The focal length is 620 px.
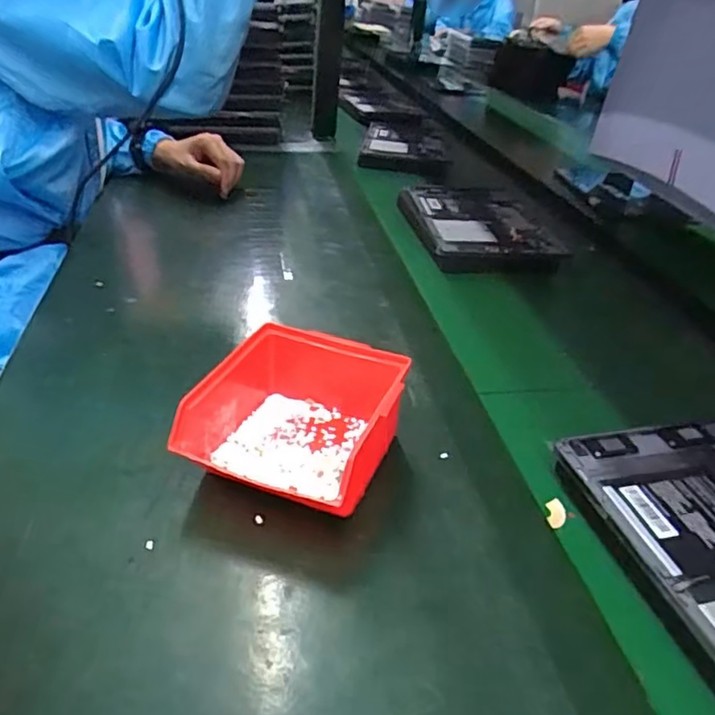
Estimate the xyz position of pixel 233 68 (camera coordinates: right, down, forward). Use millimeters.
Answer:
(-136, -316, 675)

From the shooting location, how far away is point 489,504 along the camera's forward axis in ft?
1.39

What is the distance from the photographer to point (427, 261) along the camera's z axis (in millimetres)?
754

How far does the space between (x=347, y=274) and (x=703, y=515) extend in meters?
0.43

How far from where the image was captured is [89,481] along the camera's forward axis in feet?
1.37

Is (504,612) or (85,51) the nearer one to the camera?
(504,612)

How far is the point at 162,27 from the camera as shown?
638 mm

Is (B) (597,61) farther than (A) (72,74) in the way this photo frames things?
Yes

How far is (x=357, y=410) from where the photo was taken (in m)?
0.49

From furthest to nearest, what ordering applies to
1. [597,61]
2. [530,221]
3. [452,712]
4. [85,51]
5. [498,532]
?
1. [597,61]
2. [530,221]
3. [85,51]
4. [498,532]
5. [452,712]

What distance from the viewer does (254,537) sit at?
15.11 inches

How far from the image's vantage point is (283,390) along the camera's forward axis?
0.50 meters

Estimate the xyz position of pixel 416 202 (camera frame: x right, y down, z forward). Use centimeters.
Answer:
(8.8, -23.1, 92.0)

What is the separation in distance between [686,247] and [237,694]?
32.43 inches

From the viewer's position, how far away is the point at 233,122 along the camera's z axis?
1151mm

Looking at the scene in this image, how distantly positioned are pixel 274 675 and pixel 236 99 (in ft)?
3.45

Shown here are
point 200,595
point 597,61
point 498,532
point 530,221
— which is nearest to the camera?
point 200,595

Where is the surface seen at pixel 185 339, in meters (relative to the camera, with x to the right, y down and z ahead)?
(-0.162, -0.017, 0.582)

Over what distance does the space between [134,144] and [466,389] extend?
0.67 m

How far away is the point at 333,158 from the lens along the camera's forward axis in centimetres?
109.3

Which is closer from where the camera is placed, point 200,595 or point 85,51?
point 200,595

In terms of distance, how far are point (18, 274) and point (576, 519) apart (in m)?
0.70

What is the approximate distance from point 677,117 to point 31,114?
75.9 centimetres
